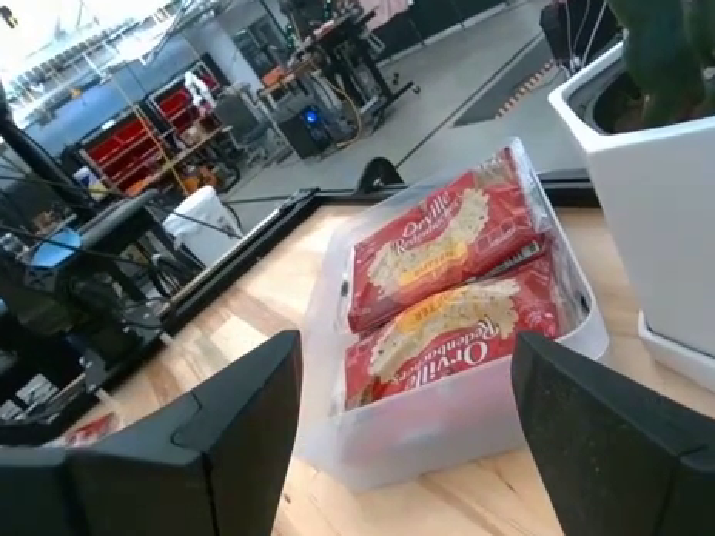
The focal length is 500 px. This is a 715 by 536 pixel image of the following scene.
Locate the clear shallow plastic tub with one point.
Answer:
[404,427]

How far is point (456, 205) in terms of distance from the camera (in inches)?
14.39

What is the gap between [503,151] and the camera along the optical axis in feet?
1.248

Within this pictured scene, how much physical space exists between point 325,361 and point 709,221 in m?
0.256

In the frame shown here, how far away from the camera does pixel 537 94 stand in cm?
321.7

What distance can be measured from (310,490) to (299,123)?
15.338 ft

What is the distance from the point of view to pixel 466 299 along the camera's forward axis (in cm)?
29.6

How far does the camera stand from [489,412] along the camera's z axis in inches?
9.59

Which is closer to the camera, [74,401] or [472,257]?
[472,257]

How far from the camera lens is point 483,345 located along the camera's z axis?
0.884 ft

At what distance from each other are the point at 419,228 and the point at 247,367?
11.91 inches

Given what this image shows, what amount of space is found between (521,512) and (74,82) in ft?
16.259

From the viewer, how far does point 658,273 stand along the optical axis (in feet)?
0.678

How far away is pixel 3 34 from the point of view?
3.910m

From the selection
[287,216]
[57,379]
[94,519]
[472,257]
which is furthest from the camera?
[57,379]

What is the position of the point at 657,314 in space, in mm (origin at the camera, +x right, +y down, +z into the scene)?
(140, 22, 229)

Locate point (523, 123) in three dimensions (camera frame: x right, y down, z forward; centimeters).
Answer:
(99.4, -86.4, 297.1)
